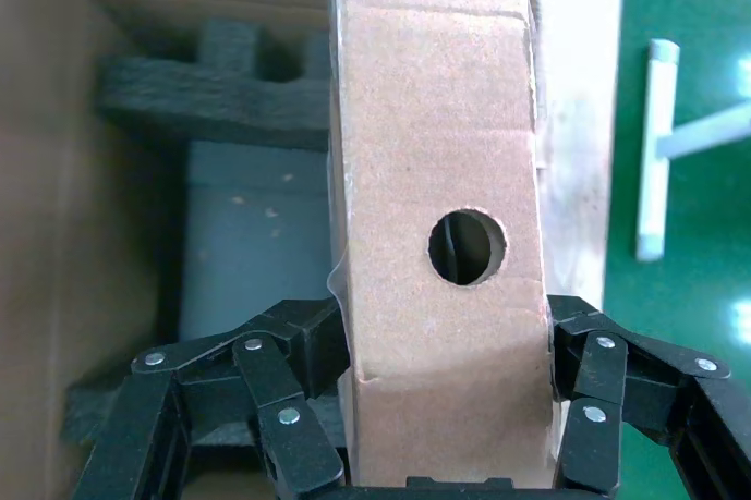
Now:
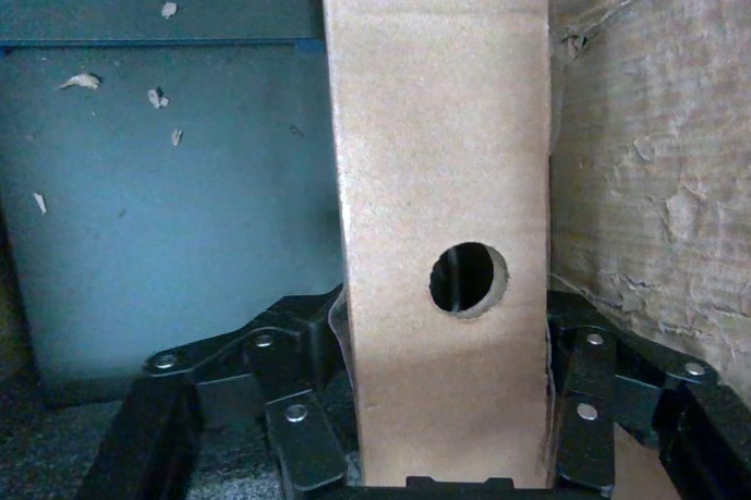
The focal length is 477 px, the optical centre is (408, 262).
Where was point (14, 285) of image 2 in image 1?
[174, 295]
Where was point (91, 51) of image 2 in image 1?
[244, 187]
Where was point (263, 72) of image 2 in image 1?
[325, 207]
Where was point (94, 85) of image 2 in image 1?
[242, 202]
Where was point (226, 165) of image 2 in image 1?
[297, 250]
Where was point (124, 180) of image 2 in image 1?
[244, 250]
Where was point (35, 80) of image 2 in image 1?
[216, 197]
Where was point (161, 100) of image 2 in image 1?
[272, 214]
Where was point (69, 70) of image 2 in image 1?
[232, 194]
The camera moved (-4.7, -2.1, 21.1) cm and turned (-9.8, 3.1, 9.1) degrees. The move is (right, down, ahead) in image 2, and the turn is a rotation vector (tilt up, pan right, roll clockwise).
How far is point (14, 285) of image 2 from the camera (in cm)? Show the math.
Match in image 1: (174, 295)
Lens distortion: small
With the camera's turn undone = (174, 295) rotated by (9.8, -3.1, -9.1) degrees = (144, 253)
Shift in x = 144 - 14 = 130 px
Pixels from centre = 144 - 408 = -264 px
Depth = (focal length * move right - pixels from centre * move ahead) / shift = (477 * (-4.7) - (-264) * 21.1) / 130 = (-2241.9 - (-5570.4)) / 130 = 3328.5 / 130 = 25.6 cm
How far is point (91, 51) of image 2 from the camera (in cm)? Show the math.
Match in image 1: (244, 187)
Lens distortion: small
With the camera's turn undone = (244, 187) rotated by (9.8, -3.1, -9.1) degrees = (190, 129)
Shift in x = 190 - 91 = 99 px
Pixels from centre = 190 - 408 = -218 px
Depth = (focal length * move right - pixels from centre * move ahead) / shift = (477 * (-4.7) - (-218) * 21.1) / 99 = (-2241.9 - (-4599.8)) / 99 = 2357.9 / 99 = 23.8 cm
